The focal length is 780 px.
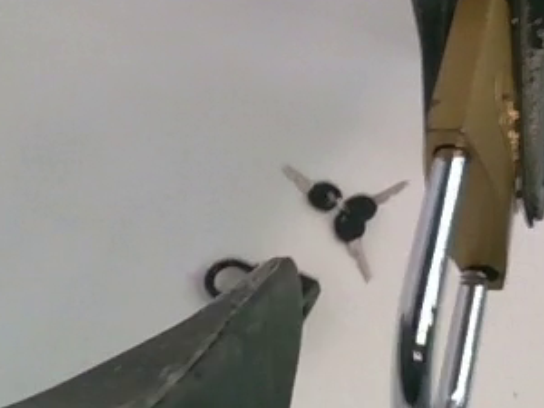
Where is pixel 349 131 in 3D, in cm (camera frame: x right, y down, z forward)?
(6.1, -5.6, 60.9)

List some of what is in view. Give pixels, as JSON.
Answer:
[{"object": "small black ring", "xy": [225, 274]}]

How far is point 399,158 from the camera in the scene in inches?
23.17

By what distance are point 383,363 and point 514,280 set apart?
109 millimetres

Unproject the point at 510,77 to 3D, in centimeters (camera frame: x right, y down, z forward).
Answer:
(5.8, -3.1, 18.3)

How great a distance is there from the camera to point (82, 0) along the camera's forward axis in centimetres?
71.0

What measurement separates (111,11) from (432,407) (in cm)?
60.6

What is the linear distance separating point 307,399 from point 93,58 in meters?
0.335

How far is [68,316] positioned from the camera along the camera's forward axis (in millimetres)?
545

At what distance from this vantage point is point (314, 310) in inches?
20.74

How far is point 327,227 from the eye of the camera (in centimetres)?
56.2

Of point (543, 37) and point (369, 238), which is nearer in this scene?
point (543, 37)

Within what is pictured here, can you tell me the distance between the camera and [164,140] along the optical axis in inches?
24.31

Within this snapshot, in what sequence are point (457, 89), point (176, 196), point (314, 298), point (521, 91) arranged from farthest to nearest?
point (176, 196), point (314, 298), point (521, 91), point (457, 89)

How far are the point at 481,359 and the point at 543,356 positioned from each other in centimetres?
4.1

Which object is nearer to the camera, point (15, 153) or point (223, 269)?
point (223, 269)

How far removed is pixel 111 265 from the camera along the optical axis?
0.562 m

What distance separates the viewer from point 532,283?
0.520 metres
